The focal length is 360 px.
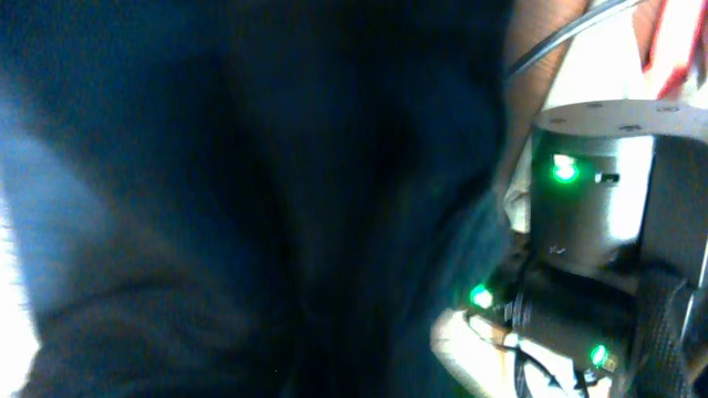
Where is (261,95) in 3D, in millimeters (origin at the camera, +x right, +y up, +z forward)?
(-65, 71, 245)

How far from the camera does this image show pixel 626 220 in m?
0.13

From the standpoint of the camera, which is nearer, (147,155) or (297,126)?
(147,155)

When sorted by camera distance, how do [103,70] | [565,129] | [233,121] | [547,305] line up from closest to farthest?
[565,129]
[547,305]
[103,70]
[233,121]

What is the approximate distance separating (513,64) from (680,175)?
0.29 meters

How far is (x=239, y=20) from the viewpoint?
227mm

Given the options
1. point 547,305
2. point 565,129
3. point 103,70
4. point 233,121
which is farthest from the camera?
point 233,121

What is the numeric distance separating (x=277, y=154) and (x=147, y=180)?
8.2 centimetres

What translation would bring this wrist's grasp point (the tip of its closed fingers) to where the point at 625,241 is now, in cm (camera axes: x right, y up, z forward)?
(9.9, 1.8, 3.4)

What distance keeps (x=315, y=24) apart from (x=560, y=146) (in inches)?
7.59

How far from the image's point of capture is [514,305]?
175mm

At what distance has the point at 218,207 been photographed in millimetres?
225

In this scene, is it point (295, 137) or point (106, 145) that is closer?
point (106, 145)

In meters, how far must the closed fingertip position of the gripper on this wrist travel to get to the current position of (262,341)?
0.13

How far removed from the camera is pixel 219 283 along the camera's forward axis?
0.21m

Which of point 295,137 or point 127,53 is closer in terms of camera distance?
point 127,53

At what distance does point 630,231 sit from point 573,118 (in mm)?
47

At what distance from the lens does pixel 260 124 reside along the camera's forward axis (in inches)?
9.76

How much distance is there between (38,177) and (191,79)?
9.9 cm

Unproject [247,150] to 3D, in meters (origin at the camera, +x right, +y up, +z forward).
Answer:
(-0.075, 0.033, 0.246)

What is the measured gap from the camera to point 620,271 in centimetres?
13.4

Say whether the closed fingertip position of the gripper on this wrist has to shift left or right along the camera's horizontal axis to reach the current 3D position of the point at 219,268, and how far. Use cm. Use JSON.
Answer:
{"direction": "left", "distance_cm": 7.9}

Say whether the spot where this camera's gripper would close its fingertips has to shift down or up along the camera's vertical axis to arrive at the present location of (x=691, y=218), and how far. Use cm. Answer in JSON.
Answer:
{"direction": "up", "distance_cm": 2.8}

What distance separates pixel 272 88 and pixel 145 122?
0.08 m

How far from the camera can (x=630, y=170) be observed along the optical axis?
0.12 metres

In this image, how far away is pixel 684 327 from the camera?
0.12 m

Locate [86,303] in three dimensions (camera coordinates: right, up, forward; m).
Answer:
(-0.159, -0.061, 0.210)
